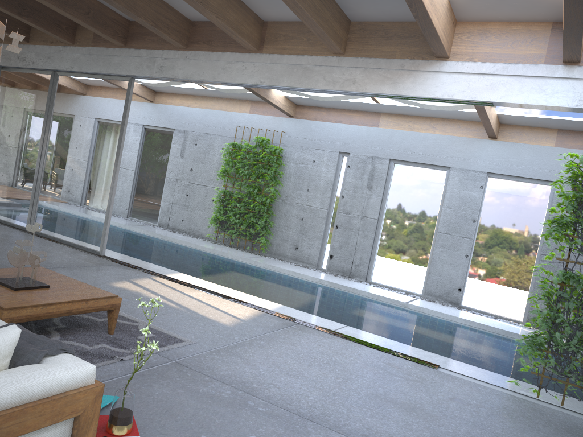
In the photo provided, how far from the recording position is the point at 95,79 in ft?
26.0

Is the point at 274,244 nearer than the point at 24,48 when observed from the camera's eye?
No

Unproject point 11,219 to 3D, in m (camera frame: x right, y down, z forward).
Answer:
(-4.89, 0.01, 8.81)

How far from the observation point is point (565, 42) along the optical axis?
4.27m

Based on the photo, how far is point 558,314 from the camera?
4.49 meters

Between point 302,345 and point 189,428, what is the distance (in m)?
2.22

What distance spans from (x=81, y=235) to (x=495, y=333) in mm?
6618

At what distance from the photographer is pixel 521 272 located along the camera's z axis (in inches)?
343

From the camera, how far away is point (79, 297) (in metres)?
4.04

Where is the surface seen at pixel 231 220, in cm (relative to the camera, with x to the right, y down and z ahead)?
(-133, 4, 1120)

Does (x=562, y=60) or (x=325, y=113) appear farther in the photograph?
(x=325, y=113)

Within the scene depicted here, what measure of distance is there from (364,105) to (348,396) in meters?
6.97

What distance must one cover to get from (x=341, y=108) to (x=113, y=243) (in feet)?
17.3

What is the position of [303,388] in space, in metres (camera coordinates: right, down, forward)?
(0.10, 1.34, 3.96)

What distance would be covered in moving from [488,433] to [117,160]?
613 cm

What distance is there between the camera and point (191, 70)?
6.81 meters

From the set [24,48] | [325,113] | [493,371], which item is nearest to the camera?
[493,371]

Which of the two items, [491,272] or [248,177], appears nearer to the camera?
[491,272]

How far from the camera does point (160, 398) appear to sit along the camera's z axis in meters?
3.32

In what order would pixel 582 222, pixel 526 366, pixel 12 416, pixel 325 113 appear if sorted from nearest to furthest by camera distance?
1. pixel 12 416
2. pixel 582 222
3. pixel 526 366
4. pixel 325 113

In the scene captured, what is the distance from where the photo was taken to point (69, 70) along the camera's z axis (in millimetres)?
8081

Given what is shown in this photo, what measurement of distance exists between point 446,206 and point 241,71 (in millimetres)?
4818

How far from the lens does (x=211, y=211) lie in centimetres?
1188
